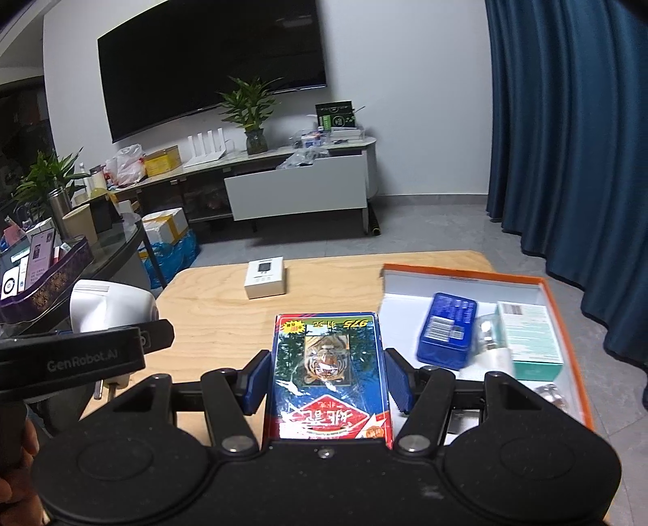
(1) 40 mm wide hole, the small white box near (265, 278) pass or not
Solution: no
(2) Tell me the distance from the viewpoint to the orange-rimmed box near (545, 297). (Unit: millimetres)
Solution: It's about 308 mm away.
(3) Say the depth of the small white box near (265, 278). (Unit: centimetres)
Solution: 44.3 cm.
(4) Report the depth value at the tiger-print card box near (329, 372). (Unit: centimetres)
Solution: Estimated at 11.5 cm.
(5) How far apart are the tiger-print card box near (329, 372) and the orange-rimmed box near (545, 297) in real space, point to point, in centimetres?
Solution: About 33.4 cm.
